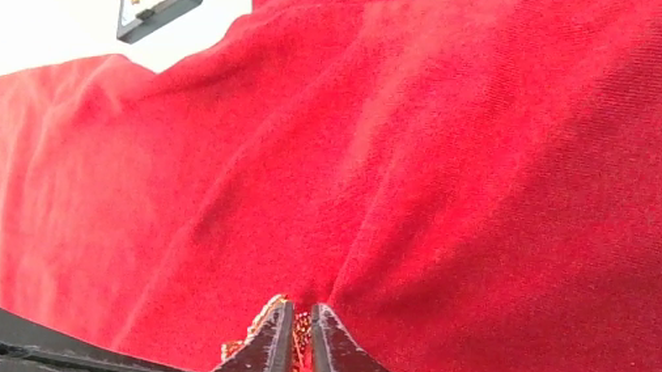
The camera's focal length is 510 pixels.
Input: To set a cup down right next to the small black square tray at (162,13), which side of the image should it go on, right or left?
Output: left
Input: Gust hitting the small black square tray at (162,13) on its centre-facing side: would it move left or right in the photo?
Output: left
